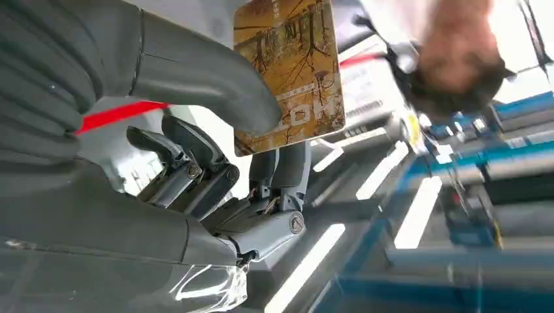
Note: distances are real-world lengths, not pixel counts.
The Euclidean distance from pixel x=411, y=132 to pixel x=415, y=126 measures 0.06 m.
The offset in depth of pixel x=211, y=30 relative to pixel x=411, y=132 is -0.54 m.
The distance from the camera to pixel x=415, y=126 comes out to 1.95 m.
